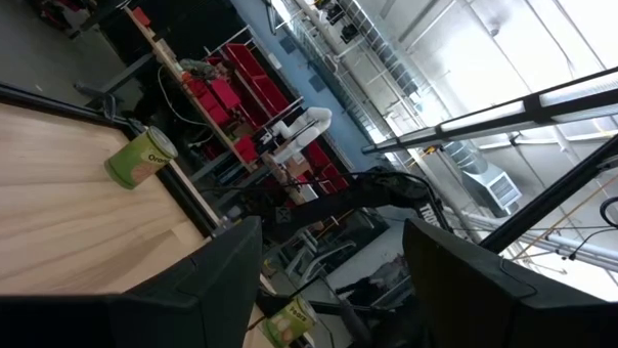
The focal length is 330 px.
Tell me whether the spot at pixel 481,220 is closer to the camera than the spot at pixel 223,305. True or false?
False.
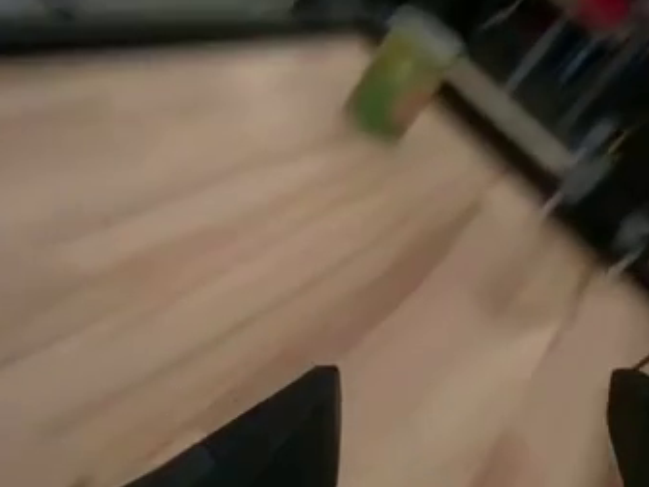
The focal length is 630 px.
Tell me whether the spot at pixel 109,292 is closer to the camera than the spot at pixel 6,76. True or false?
True.
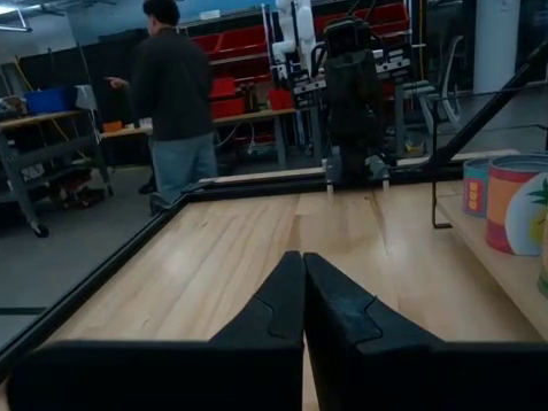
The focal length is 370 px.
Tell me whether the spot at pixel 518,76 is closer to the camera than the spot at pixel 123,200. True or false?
True.
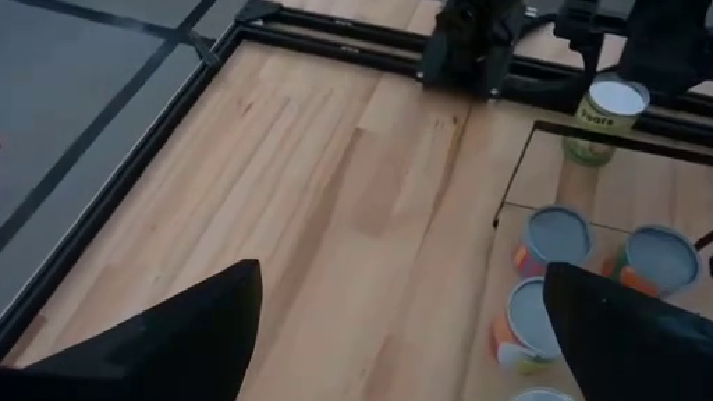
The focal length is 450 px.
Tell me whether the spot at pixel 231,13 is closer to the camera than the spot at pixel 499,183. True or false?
False.
